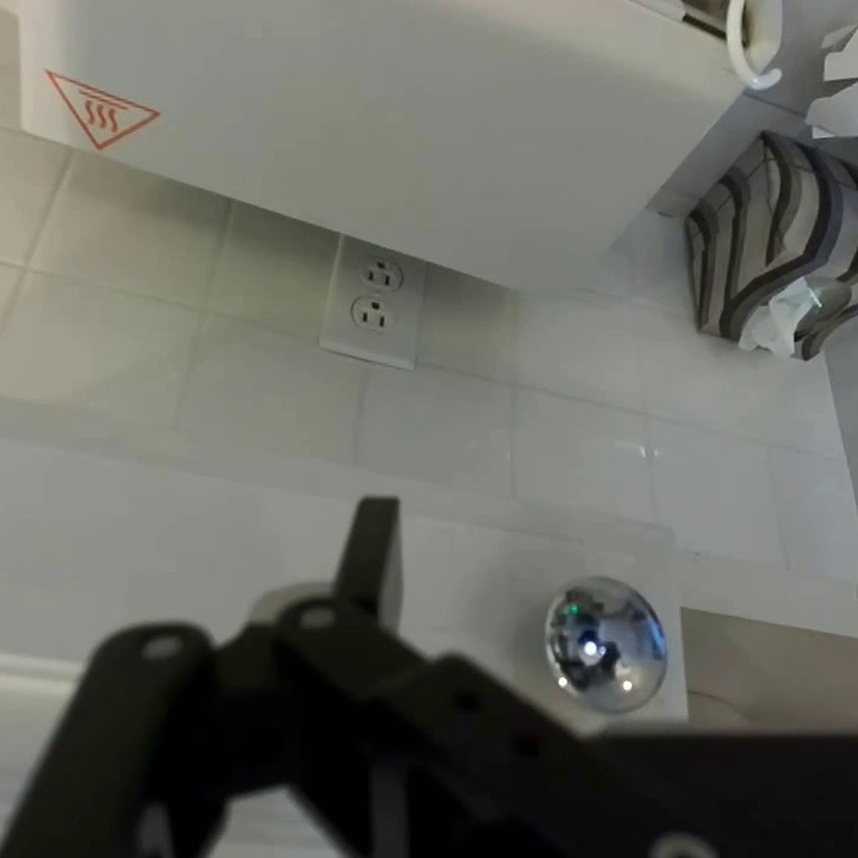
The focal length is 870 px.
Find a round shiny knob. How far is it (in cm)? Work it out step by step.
Pixel: (607, 645)
Endpoints: (605, 578), (605, 712)
Size in pixels = 712 - 578 = 134 px
Physical size ≈ 3.1 cm
Depth = focal length × physical size / size in pixels = 870 × 3.1 / 134 = 20.1 cm
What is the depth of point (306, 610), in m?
0.12
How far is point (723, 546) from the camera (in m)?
0.66
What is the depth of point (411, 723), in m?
0.09
